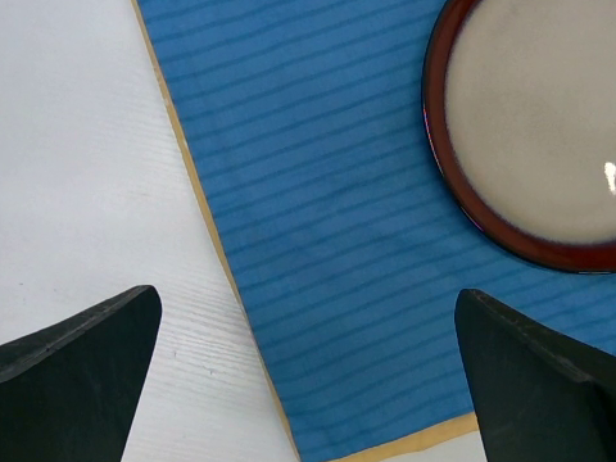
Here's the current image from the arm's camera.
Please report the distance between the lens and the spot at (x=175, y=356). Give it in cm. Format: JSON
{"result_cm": 30.2}
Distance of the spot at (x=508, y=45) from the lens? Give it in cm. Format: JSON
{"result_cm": 29.0}
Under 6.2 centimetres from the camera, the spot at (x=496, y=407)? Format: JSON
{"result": false}
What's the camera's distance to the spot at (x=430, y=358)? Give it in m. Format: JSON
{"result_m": 0.297}
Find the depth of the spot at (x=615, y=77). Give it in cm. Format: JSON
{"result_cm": 29.2}
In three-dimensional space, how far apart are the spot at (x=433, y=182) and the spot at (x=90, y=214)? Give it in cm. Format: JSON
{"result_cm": 20.3}
